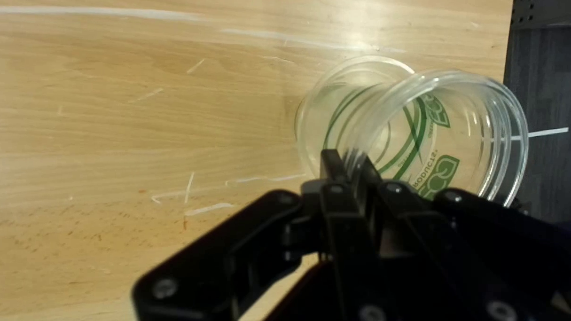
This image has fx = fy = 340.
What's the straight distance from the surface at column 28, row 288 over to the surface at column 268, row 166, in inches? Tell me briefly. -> Somewhere around 8.4 inches.
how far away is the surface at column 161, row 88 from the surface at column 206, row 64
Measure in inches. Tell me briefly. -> Approximately 1.6 inches.
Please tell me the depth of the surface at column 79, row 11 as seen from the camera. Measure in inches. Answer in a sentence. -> The depth is 10.2 inches.
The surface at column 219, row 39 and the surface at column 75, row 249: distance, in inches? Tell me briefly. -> ~8.1 inches
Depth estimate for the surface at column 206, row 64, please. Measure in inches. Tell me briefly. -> Looks like 11.2 inches.
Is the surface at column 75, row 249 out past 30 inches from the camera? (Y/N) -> N
